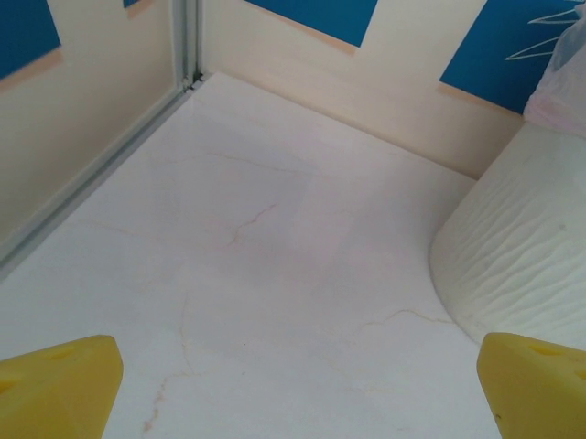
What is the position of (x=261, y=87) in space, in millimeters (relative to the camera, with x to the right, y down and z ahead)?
(-56, -230, 628)

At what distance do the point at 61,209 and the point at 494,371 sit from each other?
46.5 centimetres

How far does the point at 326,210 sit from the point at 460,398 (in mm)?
267

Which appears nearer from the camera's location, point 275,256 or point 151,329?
point 151,329

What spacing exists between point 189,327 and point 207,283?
5.1 centimetres

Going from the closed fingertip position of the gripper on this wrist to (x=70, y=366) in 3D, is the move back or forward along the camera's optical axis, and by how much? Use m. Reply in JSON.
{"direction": "back", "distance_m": 0.018}

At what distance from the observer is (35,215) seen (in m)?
0.421

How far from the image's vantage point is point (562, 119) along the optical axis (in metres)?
0.281

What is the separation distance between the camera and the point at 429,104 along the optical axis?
54.6 cm

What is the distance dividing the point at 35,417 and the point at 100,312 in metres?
0.328

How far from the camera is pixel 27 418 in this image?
0.064 m

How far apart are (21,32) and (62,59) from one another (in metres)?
0.056

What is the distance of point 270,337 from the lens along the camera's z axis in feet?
1.238

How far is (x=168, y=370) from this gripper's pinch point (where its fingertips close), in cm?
29.3

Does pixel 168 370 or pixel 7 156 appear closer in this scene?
pixel 168 370

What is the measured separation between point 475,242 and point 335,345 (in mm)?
187

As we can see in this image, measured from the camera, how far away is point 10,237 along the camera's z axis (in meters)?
0.399

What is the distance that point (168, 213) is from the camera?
1.436ft

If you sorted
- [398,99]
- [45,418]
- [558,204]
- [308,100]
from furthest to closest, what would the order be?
[308,100]
[398,99]
[558,204]
[45,418]

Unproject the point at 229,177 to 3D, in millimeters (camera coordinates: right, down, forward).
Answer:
(-87, -56, 490)

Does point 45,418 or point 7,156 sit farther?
point 7,156

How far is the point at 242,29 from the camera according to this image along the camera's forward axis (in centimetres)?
56.3

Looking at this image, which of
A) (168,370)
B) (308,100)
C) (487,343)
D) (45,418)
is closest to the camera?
(45,418)

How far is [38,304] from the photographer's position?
347 millimetres

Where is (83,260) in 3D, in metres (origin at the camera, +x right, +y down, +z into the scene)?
(-0.224, 0.044, 0.382)

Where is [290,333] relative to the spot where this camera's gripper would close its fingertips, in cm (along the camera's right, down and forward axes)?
(-0.5, 8.7, 29.0)

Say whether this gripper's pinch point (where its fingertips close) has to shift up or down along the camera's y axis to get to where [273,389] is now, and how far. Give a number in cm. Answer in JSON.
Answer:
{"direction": "down", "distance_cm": 13.1}
